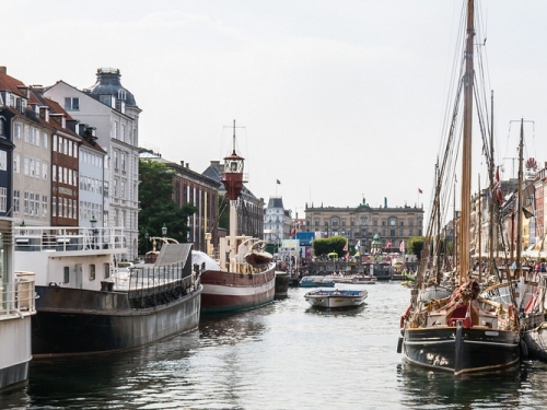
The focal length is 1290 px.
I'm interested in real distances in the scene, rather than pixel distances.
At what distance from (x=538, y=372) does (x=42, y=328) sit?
14938 mm

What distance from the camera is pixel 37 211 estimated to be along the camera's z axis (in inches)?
3172

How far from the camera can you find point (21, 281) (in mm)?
34223

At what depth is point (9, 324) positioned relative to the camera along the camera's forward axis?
31895mm

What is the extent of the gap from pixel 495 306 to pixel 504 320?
8.34 ft

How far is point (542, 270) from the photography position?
6728 cm

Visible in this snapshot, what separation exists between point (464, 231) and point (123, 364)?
25.6 meters

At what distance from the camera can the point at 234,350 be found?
4719cm

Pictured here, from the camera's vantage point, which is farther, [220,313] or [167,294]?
[220,313]

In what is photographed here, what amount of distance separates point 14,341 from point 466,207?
29812 millimetres

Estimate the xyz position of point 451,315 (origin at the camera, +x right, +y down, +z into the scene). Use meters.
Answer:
(5.39, 3.35, 38.79)

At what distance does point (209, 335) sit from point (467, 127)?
46.2 feet

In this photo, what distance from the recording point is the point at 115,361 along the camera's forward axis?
40.8 m

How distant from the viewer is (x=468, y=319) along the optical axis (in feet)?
121

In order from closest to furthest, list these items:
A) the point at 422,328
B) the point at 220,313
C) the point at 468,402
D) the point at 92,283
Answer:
1. the point at 468,402
2. the point at 422,328
3. the point at 92,283
4. the point at 220,313

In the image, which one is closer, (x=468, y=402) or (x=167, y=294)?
(x=468, y=402)

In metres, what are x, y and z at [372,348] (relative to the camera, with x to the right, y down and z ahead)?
(3.77, 5.46, 48.89)

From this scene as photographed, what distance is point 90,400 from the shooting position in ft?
103

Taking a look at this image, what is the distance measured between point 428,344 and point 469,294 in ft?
6.92

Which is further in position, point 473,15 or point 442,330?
point 473,15

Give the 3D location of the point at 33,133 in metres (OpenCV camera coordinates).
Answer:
(-14.35, -4.26, 78.29)

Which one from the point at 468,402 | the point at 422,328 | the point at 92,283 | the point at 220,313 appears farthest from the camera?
the point at 220,313

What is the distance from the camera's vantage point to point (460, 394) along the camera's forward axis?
32.8 metres
